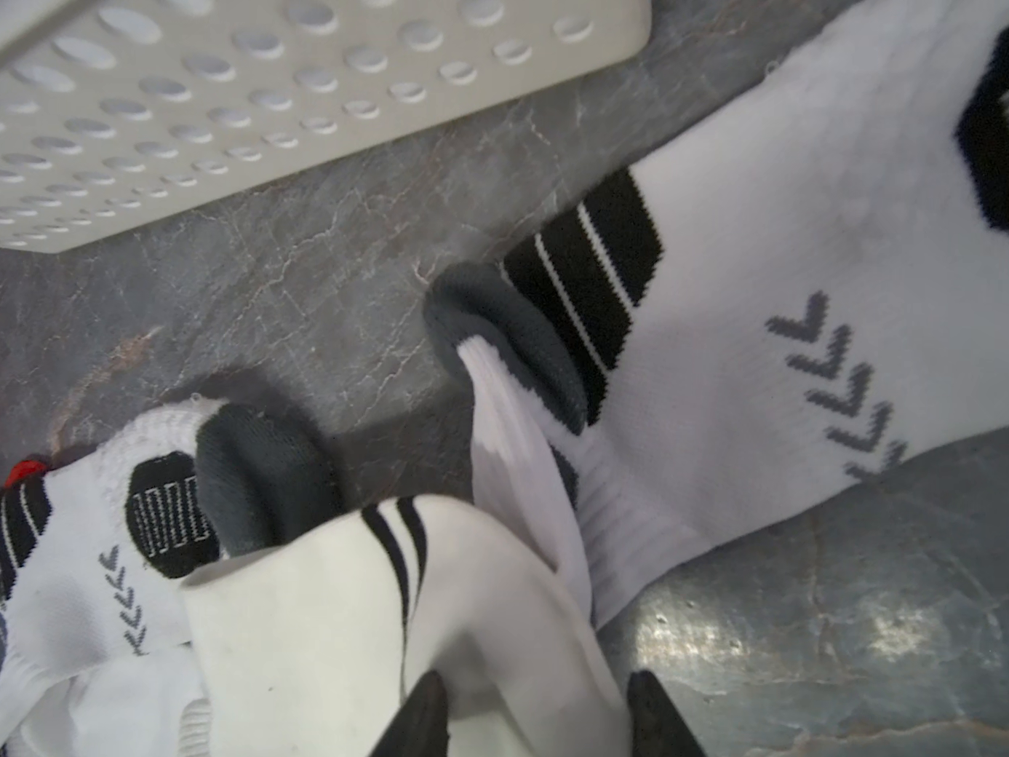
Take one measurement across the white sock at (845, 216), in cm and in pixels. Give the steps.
Actual span ≈ 8.7 cm
Edge pixels: (781, 65), (942, 444)
Span in the image = √((942 - 781)² + (444 - 65)²) = 412 px
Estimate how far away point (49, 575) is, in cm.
21.8
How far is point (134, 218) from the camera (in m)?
0.184
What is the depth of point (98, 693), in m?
0.226
